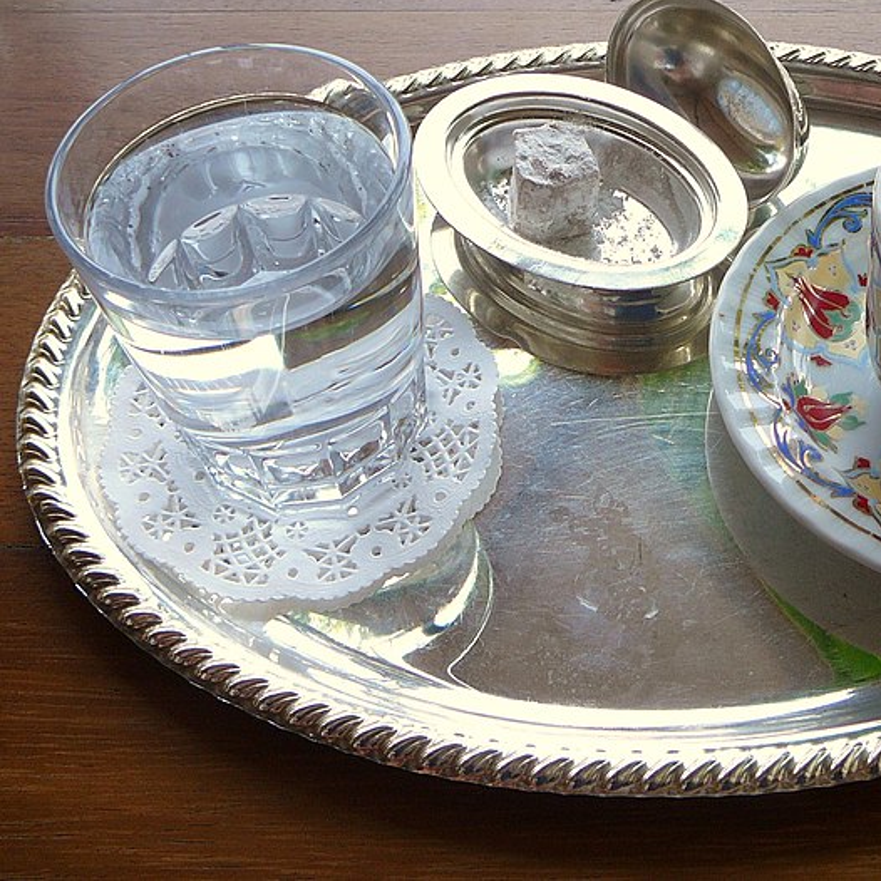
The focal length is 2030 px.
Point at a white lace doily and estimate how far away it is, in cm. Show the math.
Position in the image: (297, 538)
Opposite edges: (126, 538), (498, 448)
Apparent size = √((498 - 126)² + (538 - 448)²) = 383 px
Physical size ≈ 7.8 cm
Depth = focal length · physical size / apparent size = 2030 · 7.8 / 383 = 41.3 cm
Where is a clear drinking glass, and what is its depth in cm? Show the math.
Position in the image: (258, 263)
Opposite edges: (178, 59), (352, 511)
Apparent size = √((352 - 178)² + (511 - 59)²) = 484 px
Physical size ≈ 9.8 cm
Depth = focal length · physical size / apparent size = 2030 · 9.8 / 484 = 41.1 cm
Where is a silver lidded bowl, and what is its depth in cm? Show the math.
Position in the image: (605, 265)
Opposite edges: (421, 124), (709, 302)
Apparent size = √((709 - 421)² + (302 - 124)²) = 339 px
Physical size ≈ 7.7 cm
Depth = focal length · physical size / apparent size = 2030 · 7.7 / 339 = 46.1 cm
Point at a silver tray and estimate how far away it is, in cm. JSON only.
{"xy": [672, 556], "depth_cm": 41.8}
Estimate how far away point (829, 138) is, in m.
0.499
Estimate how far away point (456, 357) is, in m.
0.442
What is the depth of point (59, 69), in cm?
50.9
